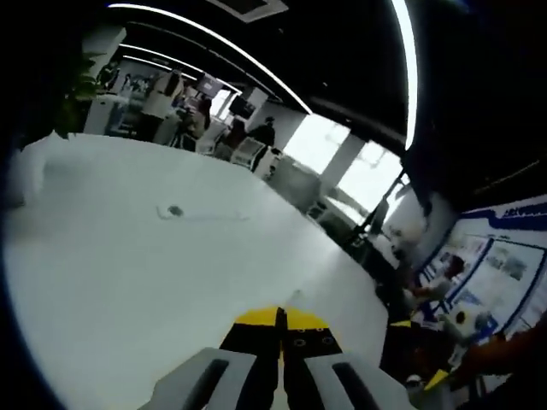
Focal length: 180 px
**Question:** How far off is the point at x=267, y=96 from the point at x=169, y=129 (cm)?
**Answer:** 430.0 cm

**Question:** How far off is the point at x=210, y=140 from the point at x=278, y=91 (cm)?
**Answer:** 376.6 cm

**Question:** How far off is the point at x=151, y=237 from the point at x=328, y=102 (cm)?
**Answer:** 482.3 cm

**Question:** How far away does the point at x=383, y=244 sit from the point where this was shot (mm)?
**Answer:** 1009 mm

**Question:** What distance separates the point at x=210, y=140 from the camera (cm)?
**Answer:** 230.3 cm

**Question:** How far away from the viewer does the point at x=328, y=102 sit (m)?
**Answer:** 3.705 m

